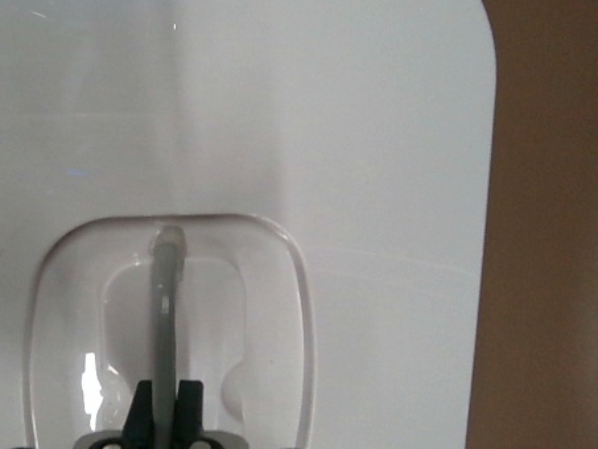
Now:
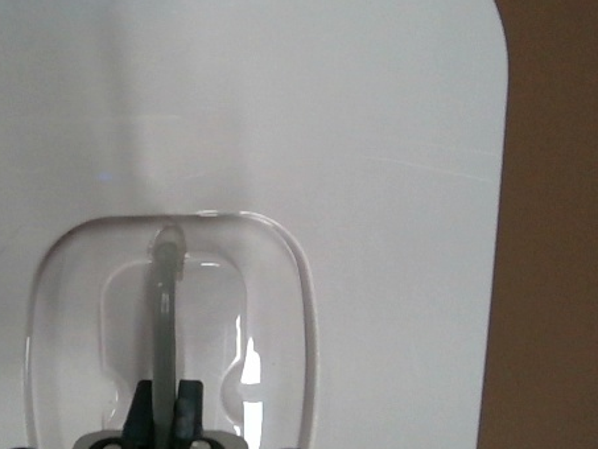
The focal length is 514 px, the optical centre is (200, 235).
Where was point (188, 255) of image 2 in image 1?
moved
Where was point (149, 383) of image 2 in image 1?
on the gripper
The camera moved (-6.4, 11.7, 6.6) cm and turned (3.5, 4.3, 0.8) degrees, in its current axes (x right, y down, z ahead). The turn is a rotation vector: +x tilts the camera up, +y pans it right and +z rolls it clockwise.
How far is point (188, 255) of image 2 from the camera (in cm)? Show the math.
Same point in image 1: it moved, so can't triangulate
Depth ≈ 17.8 cm
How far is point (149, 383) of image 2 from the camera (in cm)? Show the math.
Same point in image 1: it moves with the camera, so can't triangulate
Depth ≈ 15.8 cm
